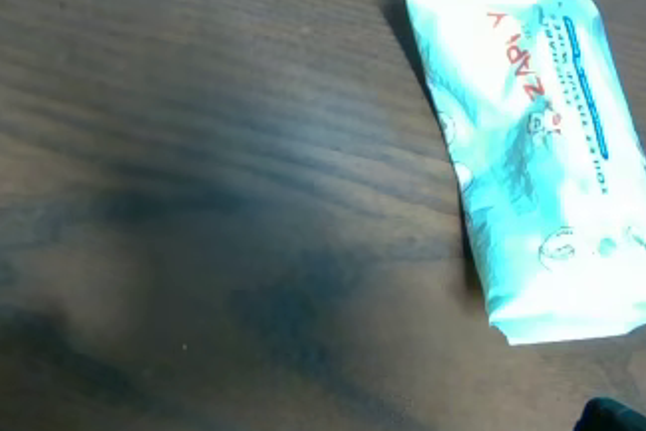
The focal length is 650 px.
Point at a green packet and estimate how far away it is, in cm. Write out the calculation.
Position in the image: (583, 271)
Opposite edges: (458, 178), (635, 131)
Span in the image = √((635 - 458)² + (178 - 131)²) = 183 px
Actual span ≈ 5.5 cm
Distance = focal length · actual span / span in the image = 650 · 5.5 / 183 = 19.5 cm
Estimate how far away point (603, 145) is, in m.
0.19
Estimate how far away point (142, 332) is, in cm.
17.9
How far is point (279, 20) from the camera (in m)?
0.22
